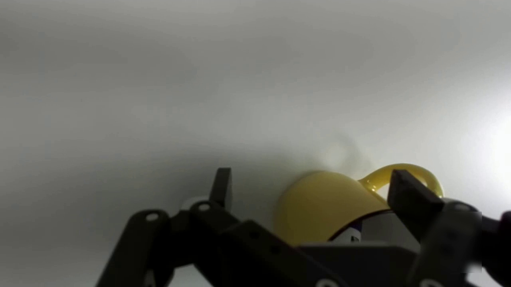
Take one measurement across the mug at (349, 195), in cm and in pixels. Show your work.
Actual span ≈ 12.1 cm
Opposite edges: (273, 225), (422, 167)
Span in pixels = √((422 − 273)² + (225 − 167)²) = 160 px
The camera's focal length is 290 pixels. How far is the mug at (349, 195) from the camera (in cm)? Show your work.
Depth = focal length × actual span ÷ span in pixels = 290 × 12.1 ÷ 160 = 21.9 cm
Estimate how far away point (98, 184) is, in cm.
21.0
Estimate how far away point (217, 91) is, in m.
0.213
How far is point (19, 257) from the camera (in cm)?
21.0
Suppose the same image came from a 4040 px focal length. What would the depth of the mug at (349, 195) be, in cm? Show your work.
Depth = focal length × actual span ÷ span in pixels = 4040 × 12.1 ÷ 160 = 305.5 cm
